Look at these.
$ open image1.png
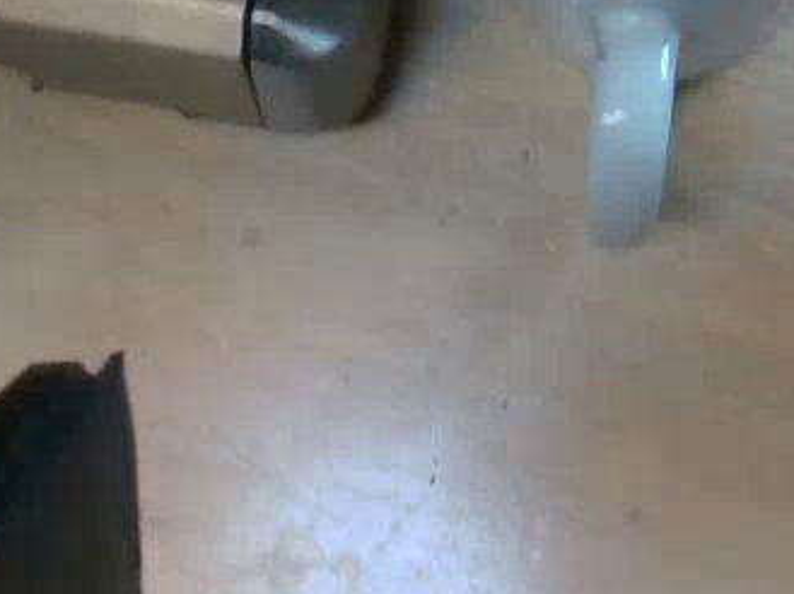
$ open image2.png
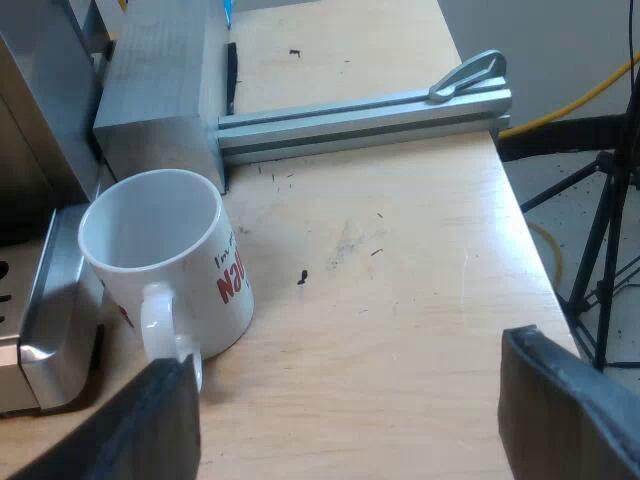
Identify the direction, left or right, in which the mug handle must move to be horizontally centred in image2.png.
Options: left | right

right

